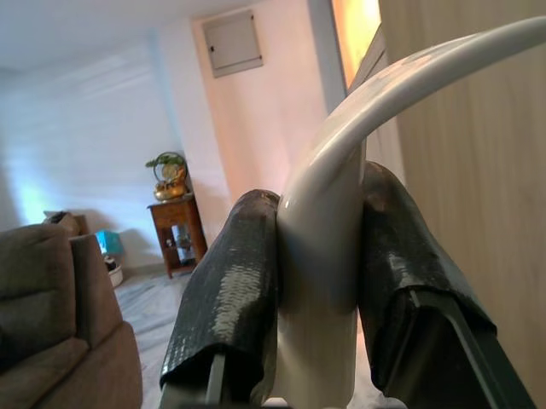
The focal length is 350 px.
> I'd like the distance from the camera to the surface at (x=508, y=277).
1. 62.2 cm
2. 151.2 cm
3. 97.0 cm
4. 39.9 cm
3
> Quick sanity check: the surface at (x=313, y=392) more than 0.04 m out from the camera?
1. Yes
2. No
1
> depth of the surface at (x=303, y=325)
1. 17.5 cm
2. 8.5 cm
2
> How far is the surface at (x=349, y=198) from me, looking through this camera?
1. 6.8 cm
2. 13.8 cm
1
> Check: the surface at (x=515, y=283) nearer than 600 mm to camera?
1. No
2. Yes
1
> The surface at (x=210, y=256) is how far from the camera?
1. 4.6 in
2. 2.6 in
2
